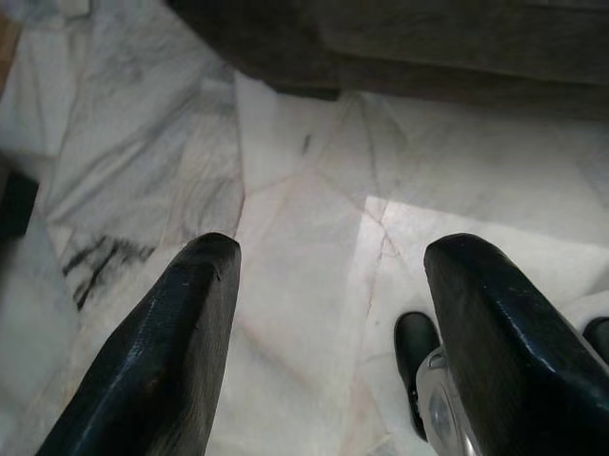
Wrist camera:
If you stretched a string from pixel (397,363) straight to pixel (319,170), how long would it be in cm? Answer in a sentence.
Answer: I get 34.8 cm.
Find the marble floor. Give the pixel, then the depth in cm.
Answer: (304,190), 68.6 cm
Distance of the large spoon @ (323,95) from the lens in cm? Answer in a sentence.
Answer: I can't find the large spoon in this picture.
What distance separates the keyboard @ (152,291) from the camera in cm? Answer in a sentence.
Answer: I can't tell, because I don't see any keyboard.
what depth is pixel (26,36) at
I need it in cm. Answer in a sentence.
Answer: It's roughly 89.7 cm from the lens.
